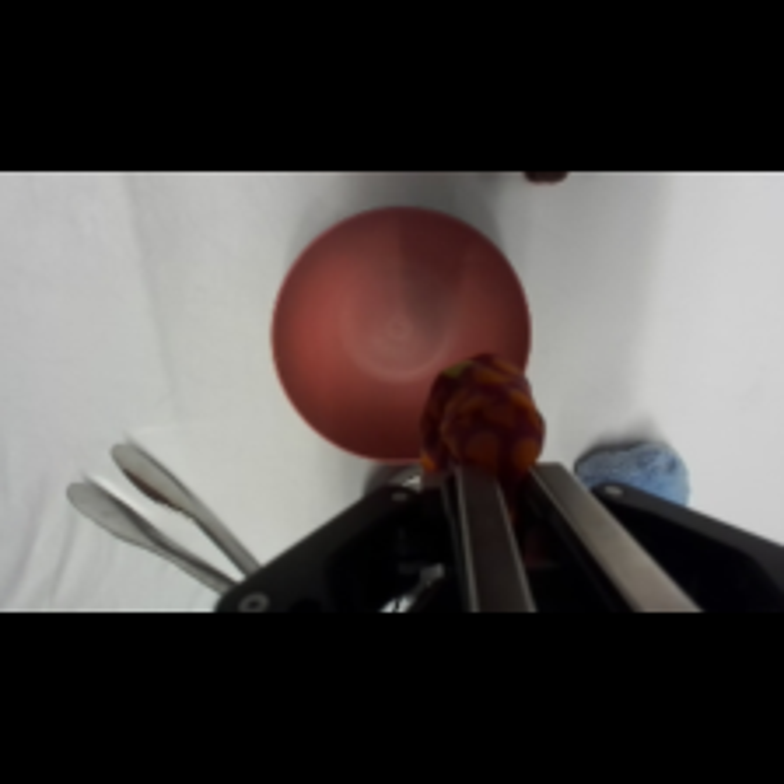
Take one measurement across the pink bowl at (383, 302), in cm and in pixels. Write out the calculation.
Actual size ≈ 17.1 cm
Edge pixels: (296, 408), (492, 244)
Size in the image = √((492 − 296)² + (408 − 244)²) = 256 px
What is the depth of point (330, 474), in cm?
38.3
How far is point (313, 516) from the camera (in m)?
0.398
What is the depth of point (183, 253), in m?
0.318
